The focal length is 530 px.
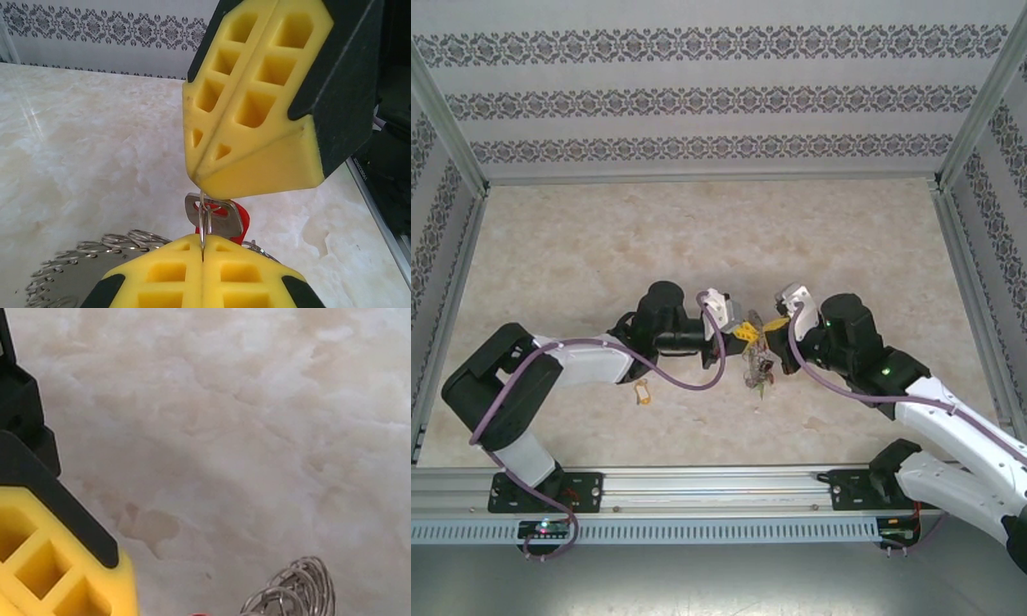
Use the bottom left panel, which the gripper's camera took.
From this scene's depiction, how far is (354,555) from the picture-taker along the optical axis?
0.288 metres

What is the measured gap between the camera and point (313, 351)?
39.5cm

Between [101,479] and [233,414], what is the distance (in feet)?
0.324

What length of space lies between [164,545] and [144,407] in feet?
0.382

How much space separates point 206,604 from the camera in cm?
27.6

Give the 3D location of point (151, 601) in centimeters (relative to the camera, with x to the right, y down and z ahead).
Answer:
(-3.0, 7.7, 28.0)

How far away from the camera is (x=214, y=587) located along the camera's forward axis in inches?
11.11

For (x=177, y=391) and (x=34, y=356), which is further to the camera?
(x=34, y=356)

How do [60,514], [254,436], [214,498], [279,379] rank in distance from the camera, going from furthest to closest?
[279,379] > [254,436] > [214,498] > [60,514]

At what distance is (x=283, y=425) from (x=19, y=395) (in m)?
0.229

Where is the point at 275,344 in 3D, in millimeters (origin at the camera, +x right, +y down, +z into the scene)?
(50, -85, 404)

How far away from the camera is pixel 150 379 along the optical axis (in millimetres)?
395

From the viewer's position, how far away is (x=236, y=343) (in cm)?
41.0

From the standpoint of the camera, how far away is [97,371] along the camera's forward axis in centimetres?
40.8

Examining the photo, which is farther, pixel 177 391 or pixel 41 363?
pixel 41 363

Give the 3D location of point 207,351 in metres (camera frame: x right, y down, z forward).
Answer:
(0.001, -0.082, 0.408)

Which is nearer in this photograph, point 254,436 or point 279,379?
point 254,436

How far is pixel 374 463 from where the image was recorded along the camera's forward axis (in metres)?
0.326

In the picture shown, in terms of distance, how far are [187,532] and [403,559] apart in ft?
0.388

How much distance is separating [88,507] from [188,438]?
0.081m

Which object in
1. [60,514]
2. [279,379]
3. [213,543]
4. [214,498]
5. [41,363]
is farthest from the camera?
[41,363]

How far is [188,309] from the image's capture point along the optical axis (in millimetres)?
443

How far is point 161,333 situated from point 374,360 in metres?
0.160
